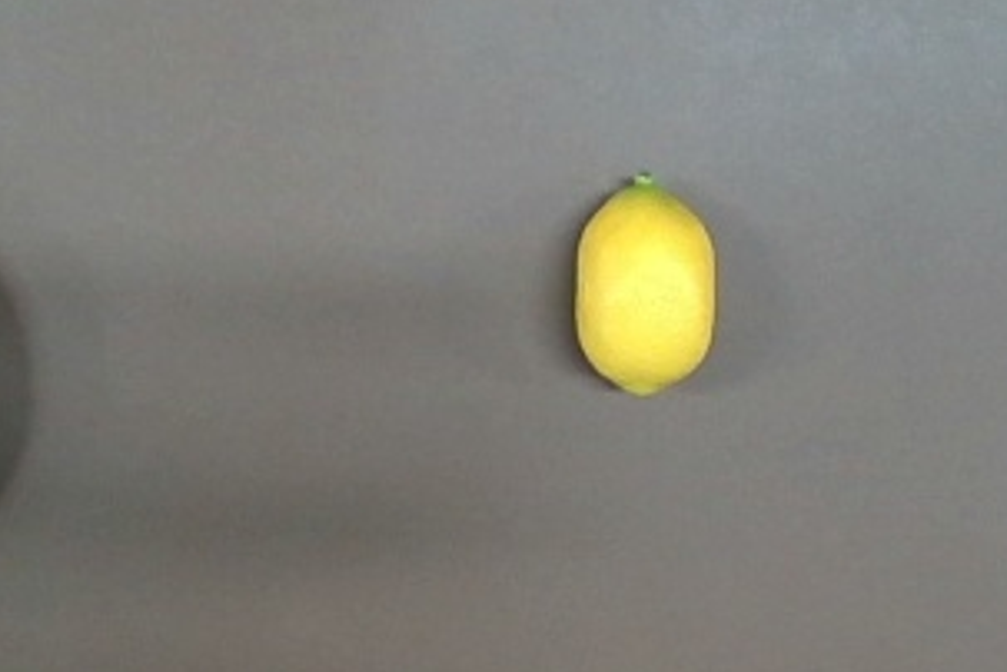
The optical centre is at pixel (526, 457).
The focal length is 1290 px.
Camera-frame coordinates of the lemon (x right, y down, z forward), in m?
(0.048, -0.076, 0.519)

